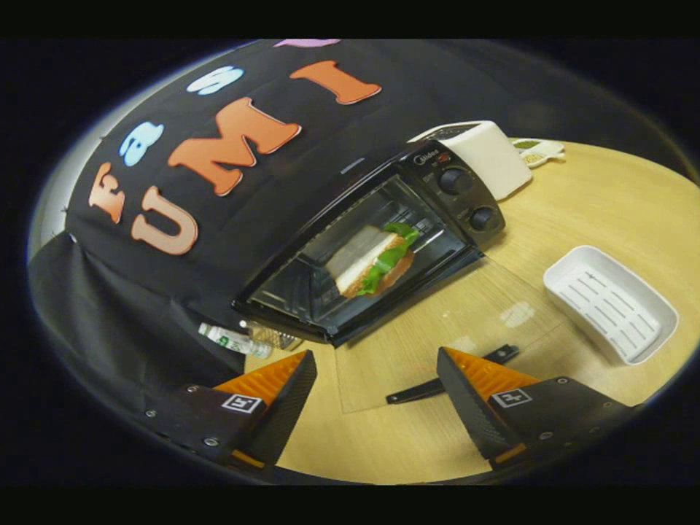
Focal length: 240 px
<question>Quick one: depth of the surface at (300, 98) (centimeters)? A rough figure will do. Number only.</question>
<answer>53</answer>
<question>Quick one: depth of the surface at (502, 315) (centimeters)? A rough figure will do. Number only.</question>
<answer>22</answer>
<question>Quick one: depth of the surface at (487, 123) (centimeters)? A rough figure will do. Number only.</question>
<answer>26</answer>
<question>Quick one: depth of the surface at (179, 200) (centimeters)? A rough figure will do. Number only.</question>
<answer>68</answer>
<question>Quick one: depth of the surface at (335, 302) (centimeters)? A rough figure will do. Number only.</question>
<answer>39</answer>
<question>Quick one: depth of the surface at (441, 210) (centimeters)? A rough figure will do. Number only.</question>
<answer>26</answer>
